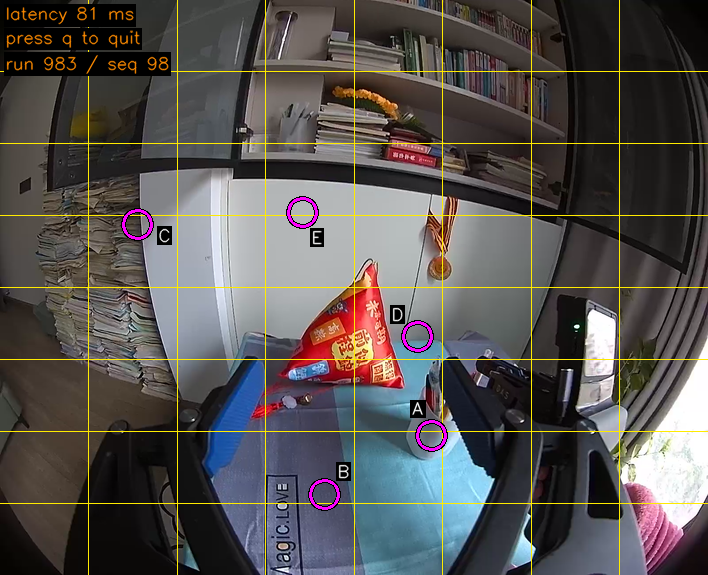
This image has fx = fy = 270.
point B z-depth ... 25 cm
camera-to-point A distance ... 29 cm
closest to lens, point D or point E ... point E
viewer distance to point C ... 61 cm
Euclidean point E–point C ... 53 cm
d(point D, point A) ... 56 cm
